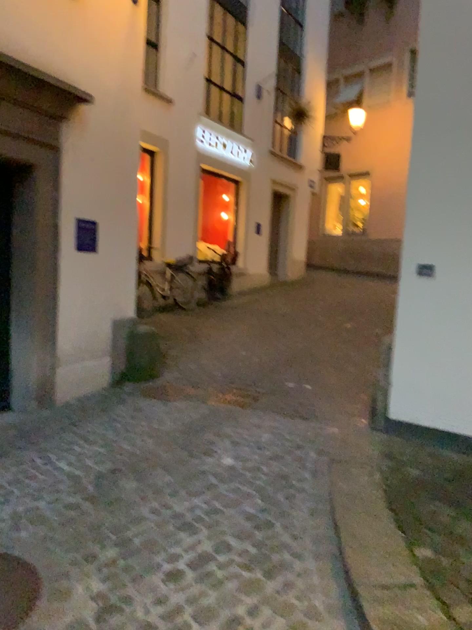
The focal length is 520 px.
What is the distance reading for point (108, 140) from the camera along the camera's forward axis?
471cm

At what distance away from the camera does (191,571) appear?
216cm

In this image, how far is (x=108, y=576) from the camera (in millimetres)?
2111

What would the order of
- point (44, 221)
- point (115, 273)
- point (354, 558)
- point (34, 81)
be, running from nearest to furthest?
point (354, 558), point (34, 81), point (44, 221), point (115, 273)

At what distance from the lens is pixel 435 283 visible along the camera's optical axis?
346cm

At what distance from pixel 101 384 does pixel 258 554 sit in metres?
2.86

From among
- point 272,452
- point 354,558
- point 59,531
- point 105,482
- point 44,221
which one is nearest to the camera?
point 354,558

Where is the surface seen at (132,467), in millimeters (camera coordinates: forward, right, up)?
(3127, -614, -956)

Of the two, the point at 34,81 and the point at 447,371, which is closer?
the point at 447,371

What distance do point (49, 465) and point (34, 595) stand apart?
3.87ft

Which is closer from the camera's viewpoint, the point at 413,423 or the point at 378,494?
the point at 378,494

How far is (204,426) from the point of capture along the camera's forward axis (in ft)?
12.5

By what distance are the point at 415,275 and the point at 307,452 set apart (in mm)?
1384

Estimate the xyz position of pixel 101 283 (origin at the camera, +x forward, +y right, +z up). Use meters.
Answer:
(4.78, -1.23, 0.23)

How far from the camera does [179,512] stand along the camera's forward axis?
8.57 feet

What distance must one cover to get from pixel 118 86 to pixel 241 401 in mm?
3152

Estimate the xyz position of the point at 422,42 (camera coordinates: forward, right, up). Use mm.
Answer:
(3393, 1223, 1731)

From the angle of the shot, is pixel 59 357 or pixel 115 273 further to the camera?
pixel 115 273

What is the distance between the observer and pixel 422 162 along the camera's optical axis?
3447mm

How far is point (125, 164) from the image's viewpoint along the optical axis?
4.86 metres

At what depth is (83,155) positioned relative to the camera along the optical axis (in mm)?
4500

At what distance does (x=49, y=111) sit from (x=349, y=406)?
3.47m

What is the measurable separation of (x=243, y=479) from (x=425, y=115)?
8.46 ft
